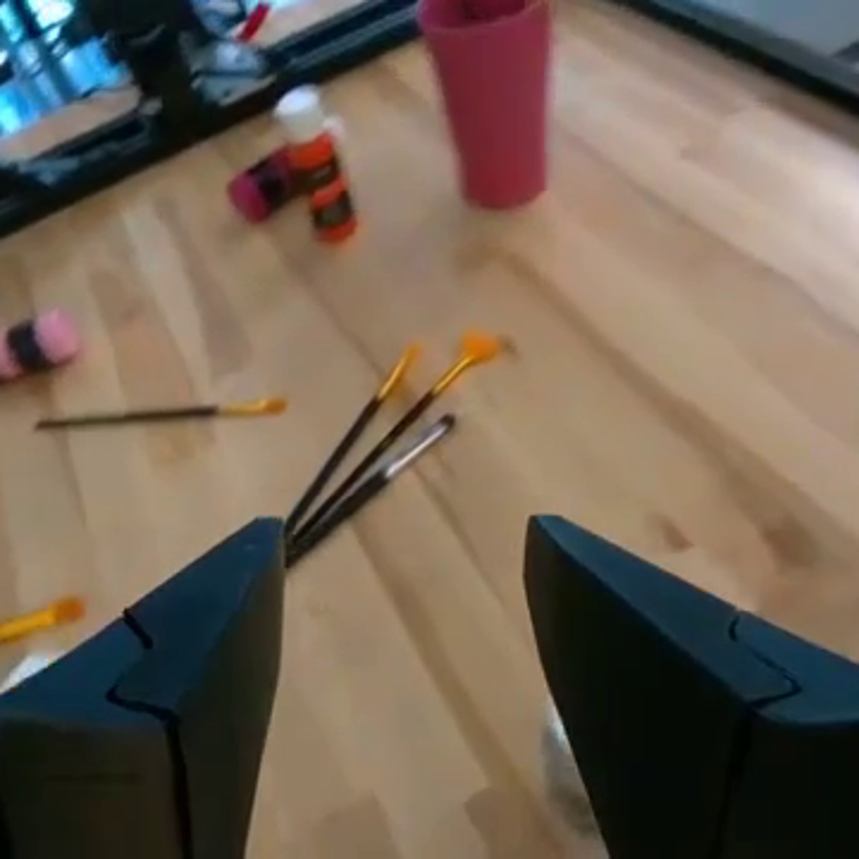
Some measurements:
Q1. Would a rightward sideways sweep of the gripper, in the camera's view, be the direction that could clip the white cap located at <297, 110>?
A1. no

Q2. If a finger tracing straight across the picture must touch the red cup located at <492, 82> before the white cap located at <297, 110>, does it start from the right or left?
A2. right

